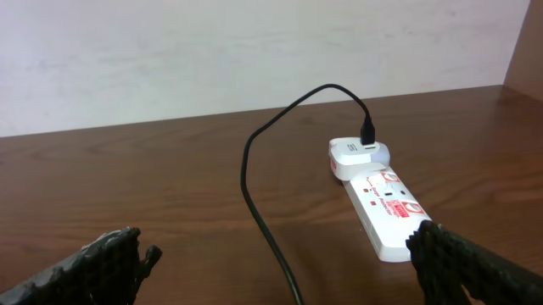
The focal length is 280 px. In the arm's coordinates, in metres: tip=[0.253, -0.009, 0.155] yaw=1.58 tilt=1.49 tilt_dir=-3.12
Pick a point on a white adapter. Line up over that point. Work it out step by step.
White adapter: at (391, 213)
Spot straight below the gripper: below the picture
Gap right in the picture ≈ 0.115 m
Gap up in the picture ≈ 0.157 m
Picture right, in the arm's axes = (cos(yaw), sin(yaw)) = (cos(1.58), sin(1.58)) = (-0.009, 1.000)
Picture up, in the arm's axes = (-sin(yaw), cos(yaw)) = (-1.000, -0.009)
Move = gap right · picture right + gap up · picture up = 0.115 · (-0.009, 1.000) + 0.157 · (-1.000, -0.009) = (-0.158, 0.114) m
New position = tip + move = (0.253, -0.009) + (-0.158, 0.114) = (0.095, 0.105) m
Distance to move = √((-0.158)² + 0.114²) = 0.195 m
Lined up already (within 0.02 m)? 0.195 ≥ 0.02, so no
